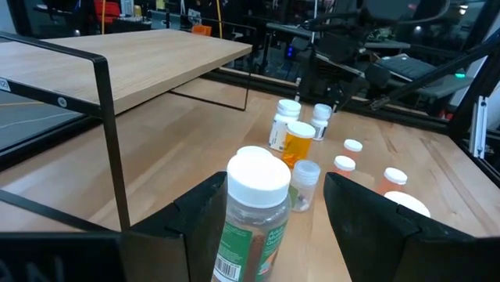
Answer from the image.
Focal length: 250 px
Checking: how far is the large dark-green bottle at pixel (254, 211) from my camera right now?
approximately 7.3 in

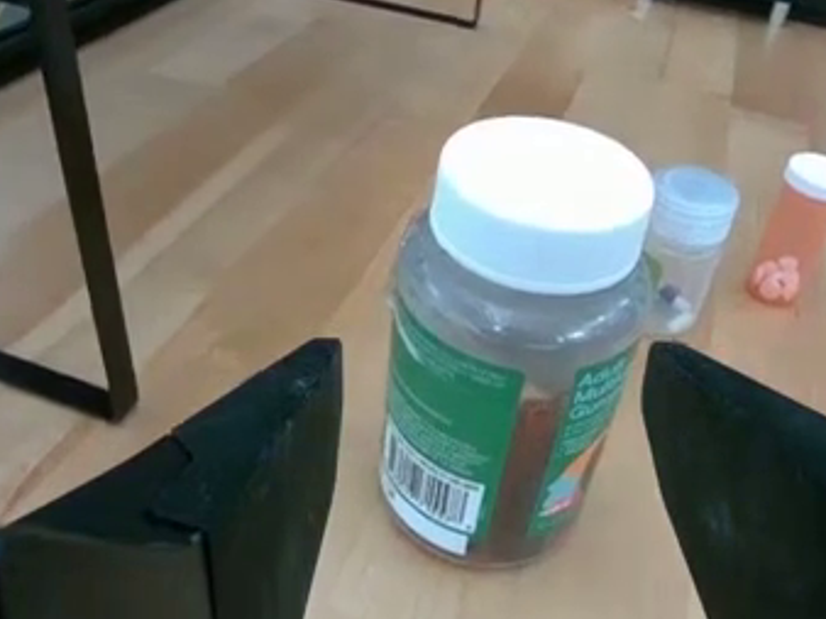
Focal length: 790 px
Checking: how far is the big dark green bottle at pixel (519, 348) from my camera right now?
approximately 7.0 in

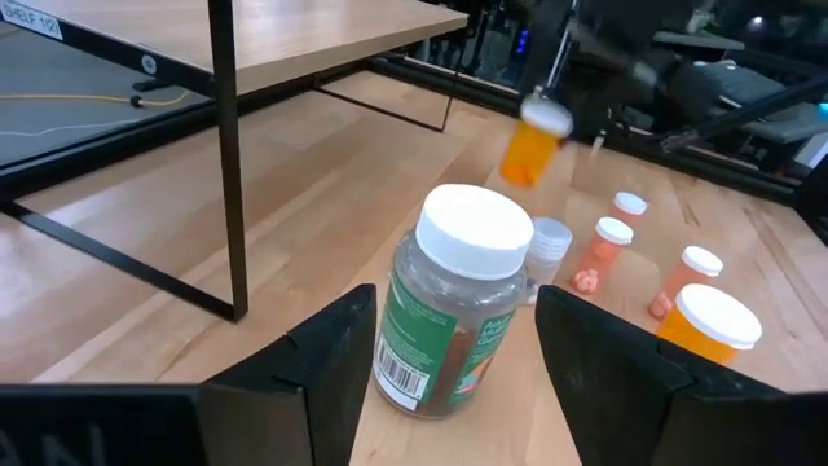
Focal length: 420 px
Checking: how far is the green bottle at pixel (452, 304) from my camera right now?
approximately 7.1 in

